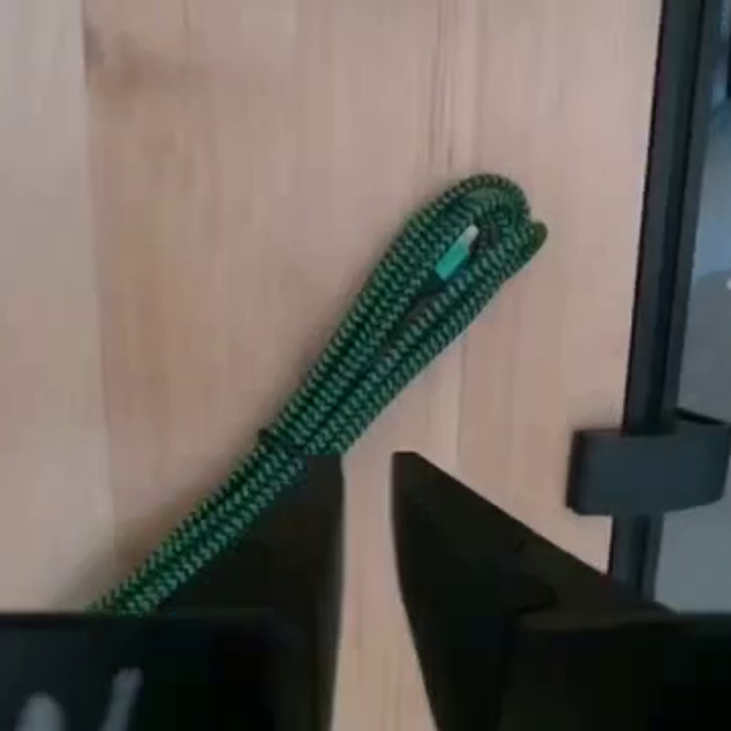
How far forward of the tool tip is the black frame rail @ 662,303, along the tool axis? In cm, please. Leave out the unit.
11
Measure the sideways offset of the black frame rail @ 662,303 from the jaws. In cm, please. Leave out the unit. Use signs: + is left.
-10
